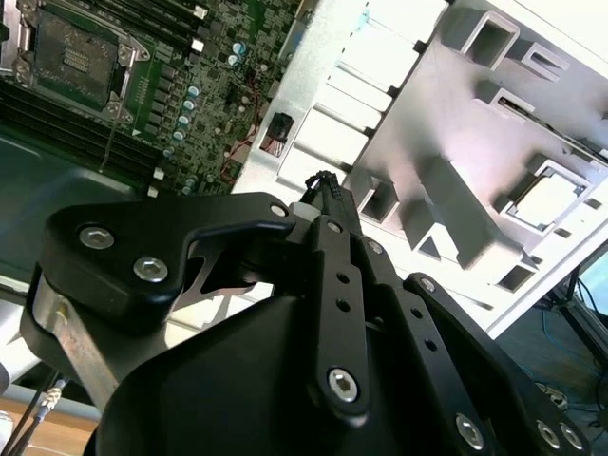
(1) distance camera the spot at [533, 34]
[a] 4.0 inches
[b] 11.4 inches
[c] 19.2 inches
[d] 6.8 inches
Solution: [b]
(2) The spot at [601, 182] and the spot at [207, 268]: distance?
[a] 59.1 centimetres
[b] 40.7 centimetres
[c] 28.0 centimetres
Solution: [b]
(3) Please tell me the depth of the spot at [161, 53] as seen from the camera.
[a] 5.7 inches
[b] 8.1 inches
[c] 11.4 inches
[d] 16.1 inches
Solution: [c]
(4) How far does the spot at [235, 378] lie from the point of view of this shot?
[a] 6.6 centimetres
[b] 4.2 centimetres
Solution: [a]
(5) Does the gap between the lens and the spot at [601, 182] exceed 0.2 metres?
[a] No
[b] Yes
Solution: [b]
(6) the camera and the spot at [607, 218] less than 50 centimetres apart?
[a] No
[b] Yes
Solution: [b]
